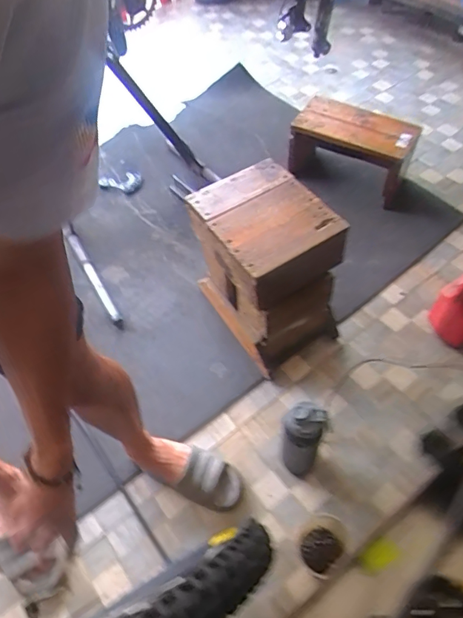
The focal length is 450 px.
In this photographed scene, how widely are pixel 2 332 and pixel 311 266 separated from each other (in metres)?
0.820

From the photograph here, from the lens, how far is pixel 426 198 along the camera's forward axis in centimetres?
155.1

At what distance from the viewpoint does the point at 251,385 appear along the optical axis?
49.75 inches

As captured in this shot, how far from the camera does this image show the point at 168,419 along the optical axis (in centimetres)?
123.6

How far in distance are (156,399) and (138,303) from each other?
13.70 inches

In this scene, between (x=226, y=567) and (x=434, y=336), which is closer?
(x=226, y=567)

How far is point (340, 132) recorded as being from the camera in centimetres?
152.1

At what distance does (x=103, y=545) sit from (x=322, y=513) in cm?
51.6

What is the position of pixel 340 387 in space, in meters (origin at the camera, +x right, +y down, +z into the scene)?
(0.299, 0.214, 1.240)

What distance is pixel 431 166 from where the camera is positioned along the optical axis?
166.9 centimetres

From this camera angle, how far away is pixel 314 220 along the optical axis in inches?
40.24

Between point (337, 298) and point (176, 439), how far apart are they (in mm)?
694

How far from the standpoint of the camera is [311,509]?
1054 mm

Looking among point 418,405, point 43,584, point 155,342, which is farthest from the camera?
point 155,342

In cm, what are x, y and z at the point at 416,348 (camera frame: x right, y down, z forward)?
(54.0, 11.6, 131.6)

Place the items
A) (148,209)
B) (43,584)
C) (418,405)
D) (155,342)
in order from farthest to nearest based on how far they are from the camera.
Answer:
1. (148,209)
2. (155,342)
3. (418,405)
4. (43,584)

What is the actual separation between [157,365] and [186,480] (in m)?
0.352

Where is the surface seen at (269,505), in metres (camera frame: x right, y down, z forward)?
(0.090, 0.467, 1.075)

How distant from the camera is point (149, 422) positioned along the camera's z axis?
4.023 feet

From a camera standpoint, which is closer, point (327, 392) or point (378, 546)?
point (378, 546)

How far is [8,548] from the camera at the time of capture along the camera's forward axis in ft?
3.305

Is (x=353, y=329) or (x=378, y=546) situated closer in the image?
(x=378, y=546)

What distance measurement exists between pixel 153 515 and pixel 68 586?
0.734 feet
